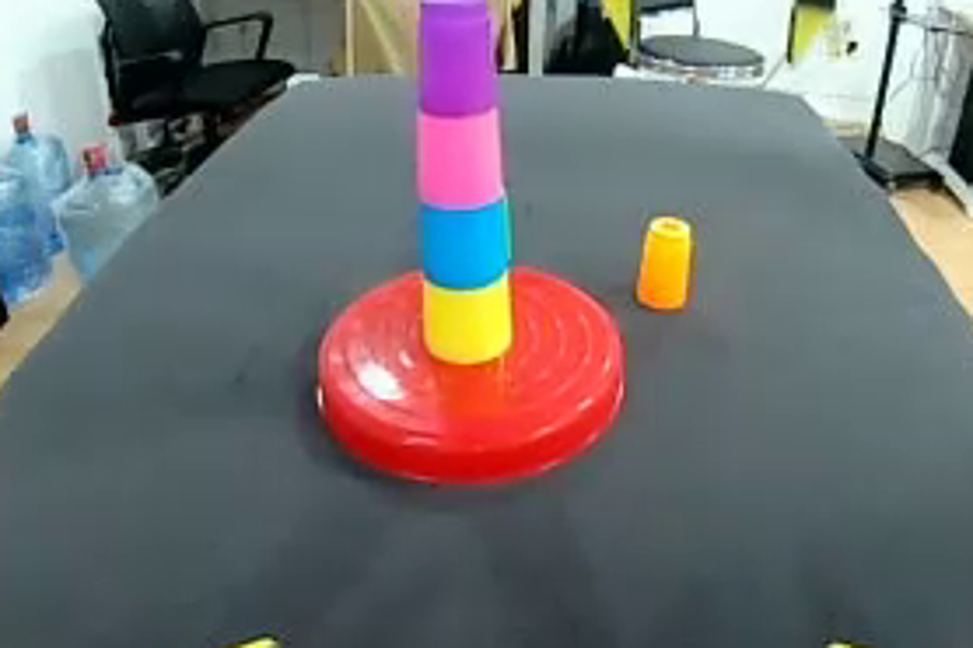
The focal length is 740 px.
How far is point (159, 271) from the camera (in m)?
0.516
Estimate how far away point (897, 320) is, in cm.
48.5
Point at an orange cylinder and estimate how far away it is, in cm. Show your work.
Pixel: (663, 264)
Endpoints: (659, 311), (673, 218)
Span in pixels = √((673 - 659)² + (311 - 218)²) = 94 px
Real span ≈ 6.2 cm
Depth = focal length × real span / span in pixels = 740 × 6.2 / 94 = 48.8 cm
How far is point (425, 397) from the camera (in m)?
0.374
